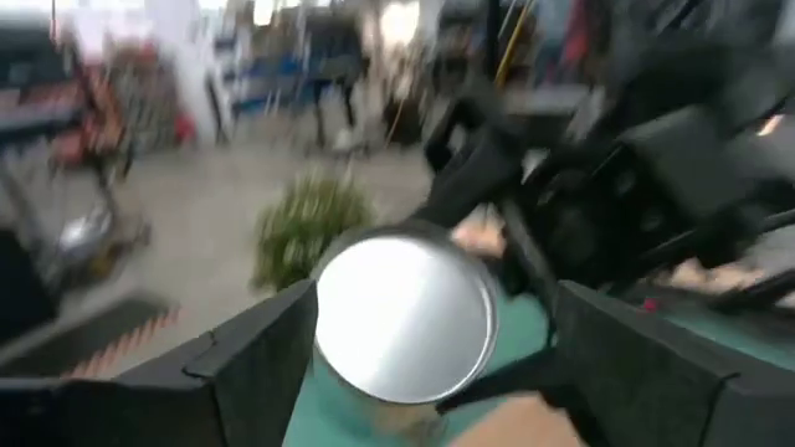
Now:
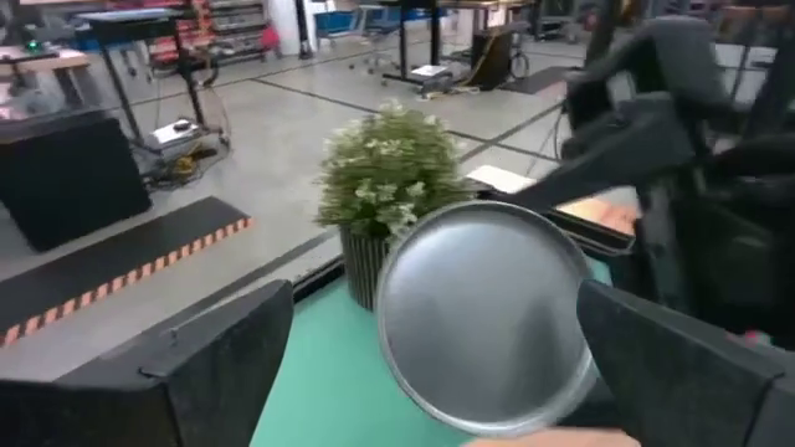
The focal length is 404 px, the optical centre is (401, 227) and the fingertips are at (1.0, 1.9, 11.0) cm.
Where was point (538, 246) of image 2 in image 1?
[435, 255]
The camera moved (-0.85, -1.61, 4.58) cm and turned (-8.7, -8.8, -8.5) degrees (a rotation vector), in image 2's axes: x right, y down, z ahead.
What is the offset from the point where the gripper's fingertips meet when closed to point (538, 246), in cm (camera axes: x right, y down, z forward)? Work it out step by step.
In image 1: (435, 255)
Lens distortion: small
Without the rotation = (435, 255) rotated by (8.7, 8.8, 8.5) degrees = (499, 203)
Shift in y = 203 − 246 = -43 px
Pixels from centre = 203 − 227 = -24 px
Depth = (focal length × move down − pixels from centre × move ahead) ÷ shift = (404 × (-1.61) − (-24) × 4.58) ÷ (-43) = (-650.44 − (-109.92)) ÷ (-43) = -540.52 ÷ (-43) = 12.6 cm
Right of the camera = (x − centre x) × depth ÷ focal length = (538 − 401) × 12.6 ÷ 404 = 4.3 cm
Down from the camera = (y − centre y) × depth ÷ focal length = (246 − 227) × 12.6 ÷ 404 = 0.6 cm
From the fingertips = (right, down, depth) − fingertips = (4.3, 0.6, 12.6) − (1.0, 1.9, 11.0) = (3.3, -1.3, 1.6) cm
Between the fingers? no
